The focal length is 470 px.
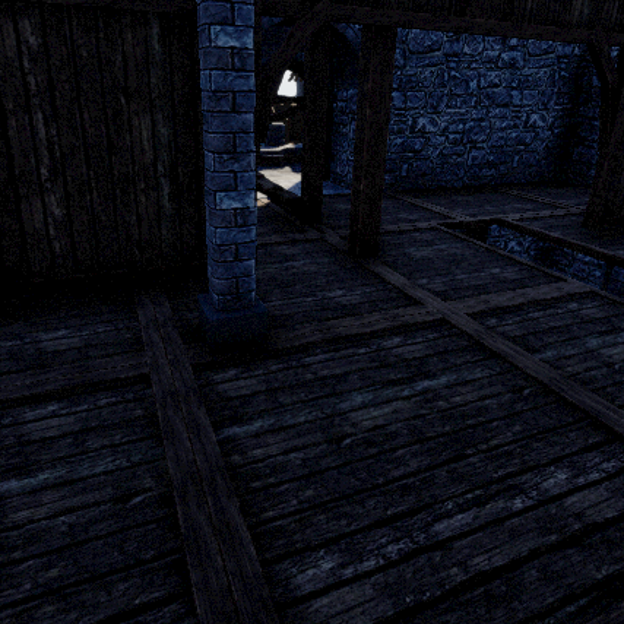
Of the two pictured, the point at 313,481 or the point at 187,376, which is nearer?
the point at 313,481

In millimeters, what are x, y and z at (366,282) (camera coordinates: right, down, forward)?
(666, -397, 5909)

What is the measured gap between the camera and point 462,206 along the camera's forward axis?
10.00m

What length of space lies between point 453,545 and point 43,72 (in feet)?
16.4

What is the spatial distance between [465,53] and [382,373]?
31.7 feet

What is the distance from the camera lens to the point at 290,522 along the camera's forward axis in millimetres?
2732

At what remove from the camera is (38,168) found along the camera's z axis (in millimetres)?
4441

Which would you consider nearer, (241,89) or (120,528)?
(120,528)

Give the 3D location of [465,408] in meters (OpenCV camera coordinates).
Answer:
(1.15, 0.71, 3.71)

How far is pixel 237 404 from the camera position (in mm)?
3628

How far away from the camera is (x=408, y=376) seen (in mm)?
4087

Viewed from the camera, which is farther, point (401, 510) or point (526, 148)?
point (526, 148)

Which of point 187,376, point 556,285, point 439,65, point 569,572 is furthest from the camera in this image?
point 439,65

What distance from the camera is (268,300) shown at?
17.4ft

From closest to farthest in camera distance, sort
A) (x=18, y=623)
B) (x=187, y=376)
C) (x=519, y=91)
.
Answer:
1. (x=18, y=623)
2. (x=187, y=376)
3. (x=519, y=91)

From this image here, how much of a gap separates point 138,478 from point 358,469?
1357mm

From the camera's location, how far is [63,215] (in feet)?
15.5

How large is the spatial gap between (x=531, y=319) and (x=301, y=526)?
361cm

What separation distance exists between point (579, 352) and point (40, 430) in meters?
4.58

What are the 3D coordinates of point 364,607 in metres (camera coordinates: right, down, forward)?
(0.23, 1.34, 2.35)

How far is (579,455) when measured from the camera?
131 inches

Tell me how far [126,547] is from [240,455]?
839 millimetres

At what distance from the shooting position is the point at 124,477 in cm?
295
